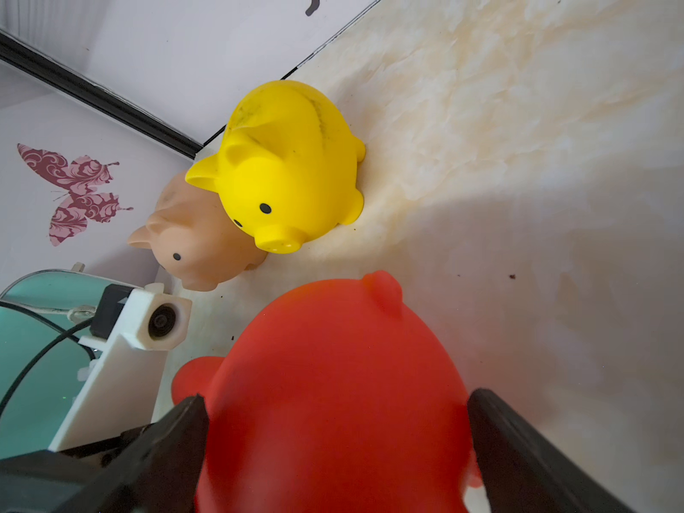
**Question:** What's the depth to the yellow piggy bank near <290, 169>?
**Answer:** 7 inches.

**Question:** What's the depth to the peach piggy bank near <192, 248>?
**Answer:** 10 inches.

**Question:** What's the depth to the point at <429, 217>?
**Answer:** 7 inches.

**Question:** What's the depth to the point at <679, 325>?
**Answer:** 4 inches.

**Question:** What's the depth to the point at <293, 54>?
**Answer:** 17 inches.

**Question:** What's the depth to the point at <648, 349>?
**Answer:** 4 inches.

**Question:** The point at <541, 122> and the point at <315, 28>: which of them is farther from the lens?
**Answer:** The point at <315, 28>.

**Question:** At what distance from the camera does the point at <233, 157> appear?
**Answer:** 7 inches.

